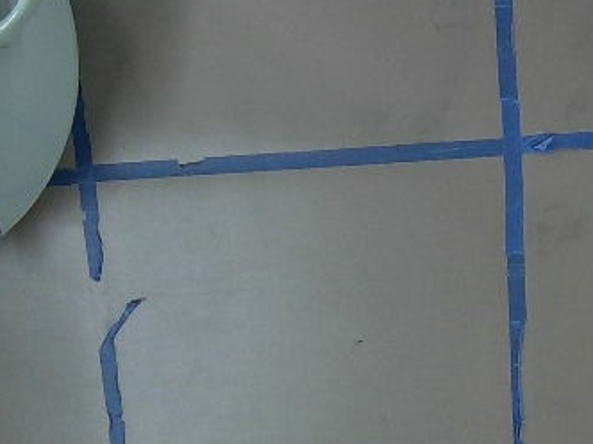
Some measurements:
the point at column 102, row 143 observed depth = 0.486 m
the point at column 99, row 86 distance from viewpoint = 0.480 m
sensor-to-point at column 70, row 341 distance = 0.512 m
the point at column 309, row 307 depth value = 0.485 m
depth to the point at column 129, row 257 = 0.497 m
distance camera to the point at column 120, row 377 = 0.512 m
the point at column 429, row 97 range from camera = 0.452 m
